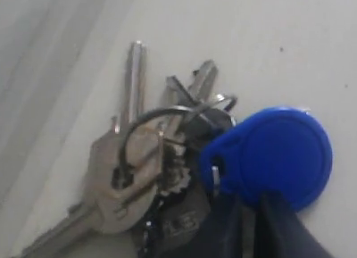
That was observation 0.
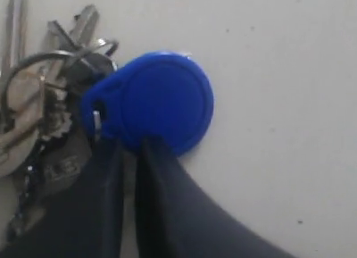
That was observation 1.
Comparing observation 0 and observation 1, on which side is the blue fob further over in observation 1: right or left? left
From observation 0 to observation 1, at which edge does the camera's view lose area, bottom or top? top
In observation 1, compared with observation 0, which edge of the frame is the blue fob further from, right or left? right
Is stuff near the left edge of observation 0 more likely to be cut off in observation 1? yes
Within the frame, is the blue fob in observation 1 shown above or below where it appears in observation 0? above
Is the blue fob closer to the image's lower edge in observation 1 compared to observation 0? no
